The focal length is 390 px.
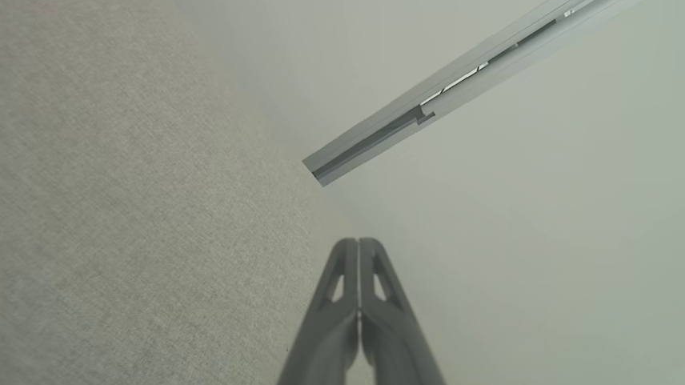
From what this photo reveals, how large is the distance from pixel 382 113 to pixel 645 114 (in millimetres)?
426

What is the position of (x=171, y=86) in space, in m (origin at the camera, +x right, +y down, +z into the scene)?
(-0.119, -0.074, 0.278)

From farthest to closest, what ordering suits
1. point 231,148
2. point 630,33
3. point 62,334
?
point 630,33, point 231,148, point 62,334

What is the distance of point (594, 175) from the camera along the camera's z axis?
663 mm

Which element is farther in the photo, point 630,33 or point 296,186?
point 630,33

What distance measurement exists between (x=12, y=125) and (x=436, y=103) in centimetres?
57.2

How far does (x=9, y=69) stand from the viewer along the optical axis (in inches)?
7.01

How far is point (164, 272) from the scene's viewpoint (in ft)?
0.628

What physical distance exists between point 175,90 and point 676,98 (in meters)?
0.714

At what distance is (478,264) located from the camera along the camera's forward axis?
77.9cm

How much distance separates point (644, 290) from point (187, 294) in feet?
2.938

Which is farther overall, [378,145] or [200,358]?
[378,145]

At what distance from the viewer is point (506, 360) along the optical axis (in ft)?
2.909

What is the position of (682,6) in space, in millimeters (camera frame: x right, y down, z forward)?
(485, -268, 521)

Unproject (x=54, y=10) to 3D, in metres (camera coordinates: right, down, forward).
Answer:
(-0.161, -0.102, 0.221)

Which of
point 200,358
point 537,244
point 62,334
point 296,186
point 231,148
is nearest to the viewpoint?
point 62,334

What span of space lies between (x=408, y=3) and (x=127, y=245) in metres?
0.523

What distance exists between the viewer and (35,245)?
0.151 metres

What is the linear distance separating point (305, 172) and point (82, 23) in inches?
8.75

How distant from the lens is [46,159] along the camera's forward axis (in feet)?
0.561

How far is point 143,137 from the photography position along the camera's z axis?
0.228 m

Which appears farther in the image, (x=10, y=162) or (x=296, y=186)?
(x=296, y=186)

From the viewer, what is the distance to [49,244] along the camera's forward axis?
0.155 metres
